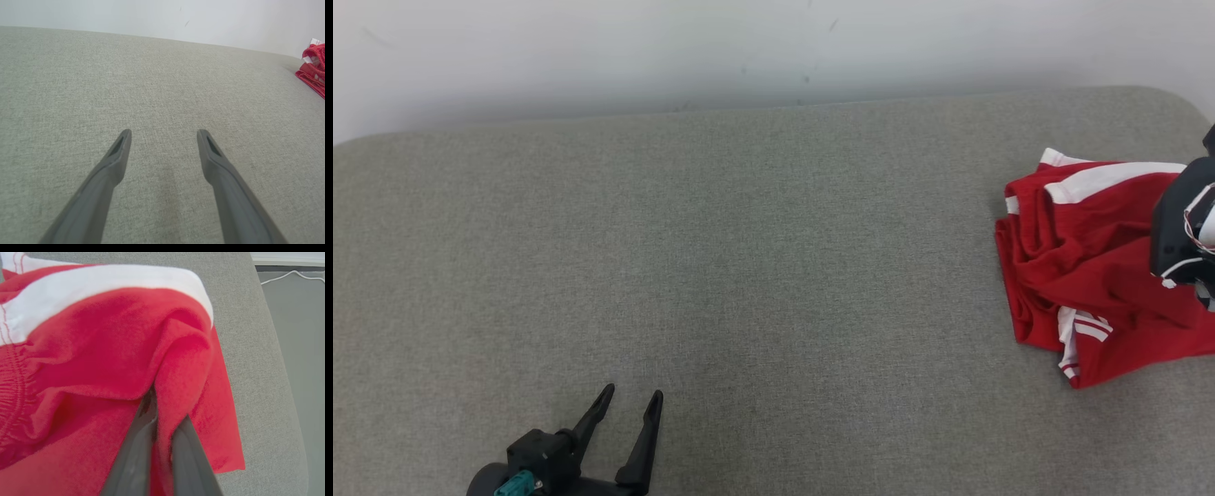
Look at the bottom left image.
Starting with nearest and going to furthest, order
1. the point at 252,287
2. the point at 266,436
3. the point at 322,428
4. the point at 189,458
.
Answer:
the point at 189,458 < the point at 266,436 < the point at 252,287 < the point at 322,428

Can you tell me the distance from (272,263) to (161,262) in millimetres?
618

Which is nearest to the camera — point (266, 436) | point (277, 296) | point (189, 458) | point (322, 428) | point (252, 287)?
point (189, 458)

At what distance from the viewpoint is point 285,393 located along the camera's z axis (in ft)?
0.783

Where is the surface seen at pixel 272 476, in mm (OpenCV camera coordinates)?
(130, 121, 213)

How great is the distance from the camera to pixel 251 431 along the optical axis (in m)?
0.216

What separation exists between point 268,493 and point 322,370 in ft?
2.186

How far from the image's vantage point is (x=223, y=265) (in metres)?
0.249

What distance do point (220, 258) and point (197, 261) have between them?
0.130 ft

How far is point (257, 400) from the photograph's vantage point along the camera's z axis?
0.739ft

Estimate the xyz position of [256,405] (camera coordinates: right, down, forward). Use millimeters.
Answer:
(116, 39, 224)

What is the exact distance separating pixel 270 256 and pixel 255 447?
68.1cm

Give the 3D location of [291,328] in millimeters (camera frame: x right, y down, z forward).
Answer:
(474, -168, 654)

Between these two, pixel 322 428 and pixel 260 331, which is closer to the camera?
pixel 260 331

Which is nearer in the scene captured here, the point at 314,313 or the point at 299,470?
the point at 299,470

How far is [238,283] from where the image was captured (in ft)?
0.818

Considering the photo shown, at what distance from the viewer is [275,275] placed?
2.278 feet

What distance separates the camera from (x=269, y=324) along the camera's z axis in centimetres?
25.2

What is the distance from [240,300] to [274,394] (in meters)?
0.131

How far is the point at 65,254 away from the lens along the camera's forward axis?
19.5cm

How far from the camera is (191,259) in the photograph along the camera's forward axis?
0.771 feet

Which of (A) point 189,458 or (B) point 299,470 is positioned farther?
(B) point 299,470

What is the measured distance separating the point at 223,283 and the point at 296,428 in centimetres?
21.6
